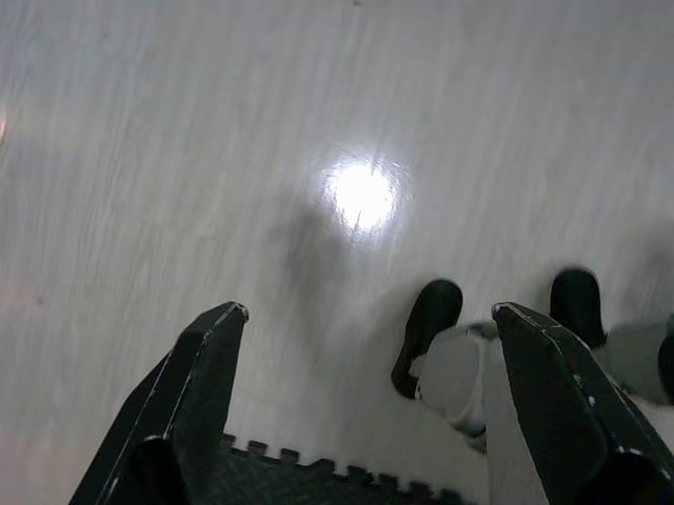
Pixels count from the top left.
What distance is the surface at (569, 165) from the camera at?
Around 657 mm.

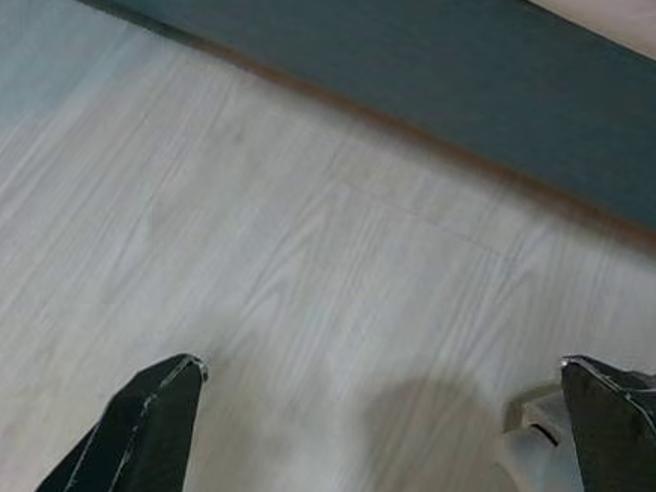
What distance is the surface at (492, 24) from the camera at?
Around 402 mm.

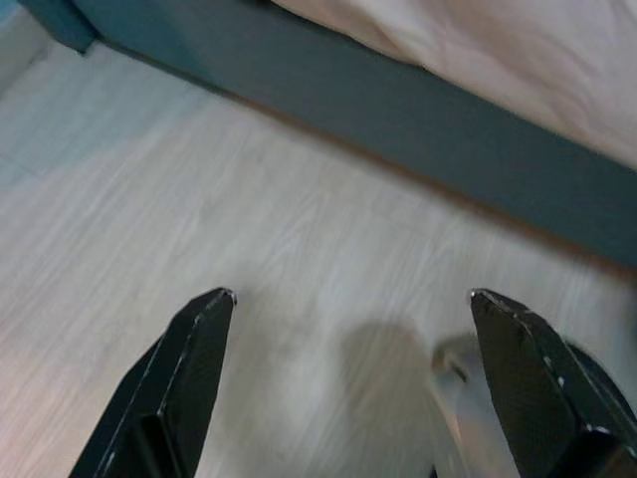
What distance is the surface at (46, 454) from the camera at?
Around 476 mm.

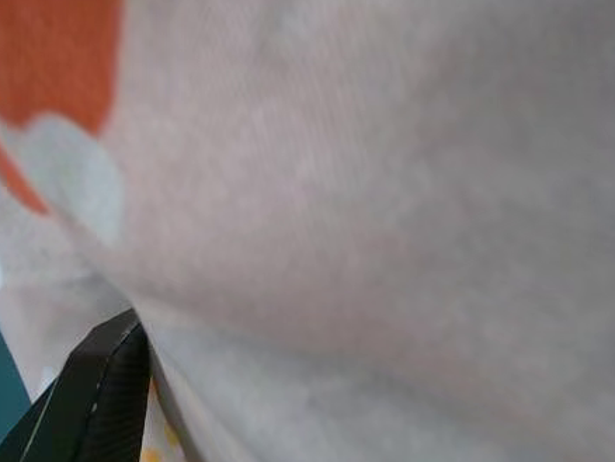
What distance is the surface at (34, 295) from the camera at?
Around 118 mm.

